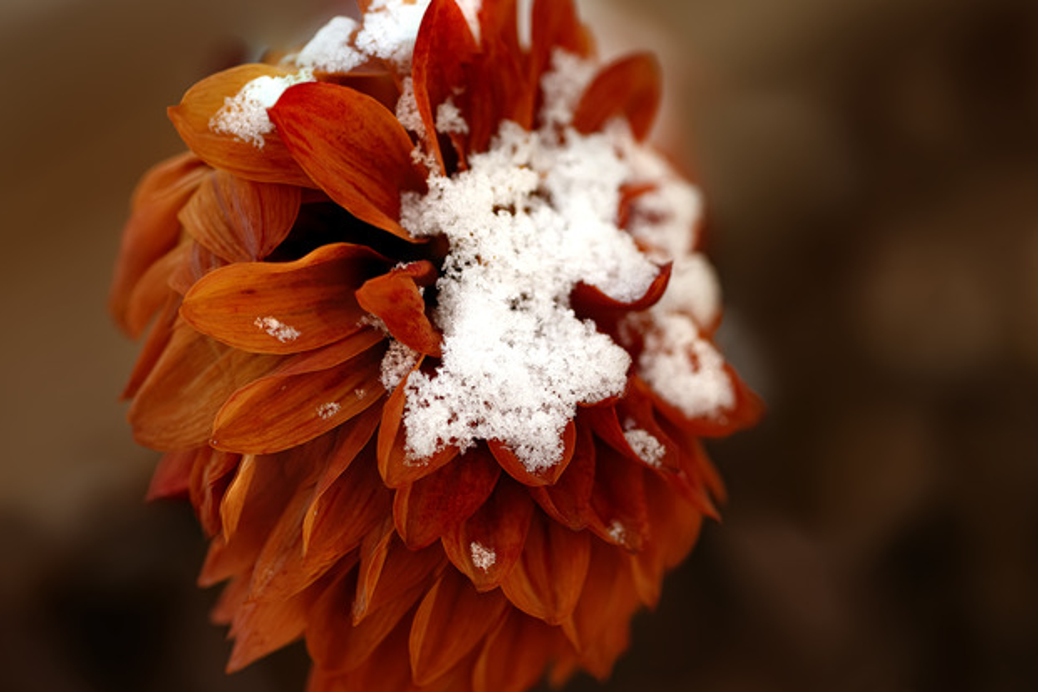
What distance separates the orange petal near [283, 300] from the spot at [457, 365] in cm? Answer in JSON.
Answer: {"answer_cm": 2.0}
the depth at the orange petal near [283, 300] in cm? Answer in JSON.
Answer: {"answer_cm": 11.0}
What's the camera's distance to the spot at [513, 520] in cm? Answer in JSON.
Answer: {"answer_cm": 11.7}
